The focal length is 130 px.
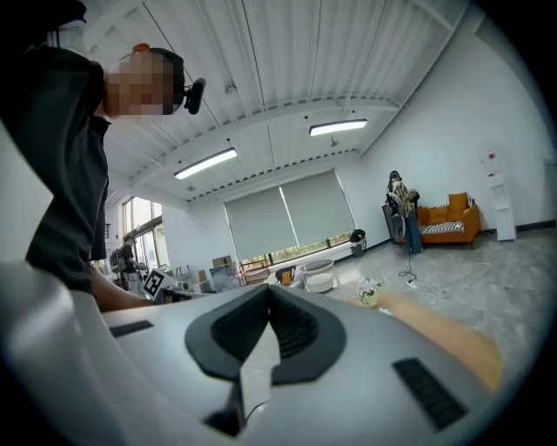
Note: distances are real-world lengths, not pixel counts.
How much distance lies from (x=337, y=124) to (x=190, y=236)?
4.646m

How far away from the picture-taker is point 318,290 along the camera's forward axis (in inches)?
78.08

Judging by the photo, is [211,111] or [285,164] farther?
[285,164]

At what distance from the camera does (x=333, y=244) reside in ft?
11.519

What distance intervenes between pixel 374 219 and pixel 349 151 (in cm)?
223.6

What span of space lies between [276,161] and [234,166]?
1.063 meters

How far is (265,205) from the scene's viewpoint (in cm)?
379.4

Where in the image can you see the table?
[439,334]

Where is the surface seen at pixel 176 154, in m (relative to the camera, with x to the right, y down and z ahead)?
(-1.572, -1.082, 1.730)

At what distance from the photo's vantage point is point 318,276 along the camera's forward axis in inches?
81.01

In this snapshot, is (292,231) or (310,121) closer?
(310,121)

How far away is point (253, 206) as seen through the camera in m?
3.818

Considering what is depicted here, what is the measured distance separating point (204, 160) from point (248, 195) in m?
2.043

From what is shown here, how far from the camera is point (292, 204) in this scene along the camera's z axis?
372.7 cm

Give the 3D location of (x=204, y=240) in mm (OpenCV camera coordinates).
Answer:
(-2031, 606, 3680)

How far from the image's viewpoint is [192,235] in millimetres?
3713

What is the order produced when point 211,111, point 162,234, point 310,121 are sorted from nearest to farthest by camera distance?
point 211,111 < point 310,121 < point 162,234

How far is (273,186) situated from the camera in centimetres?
382.9
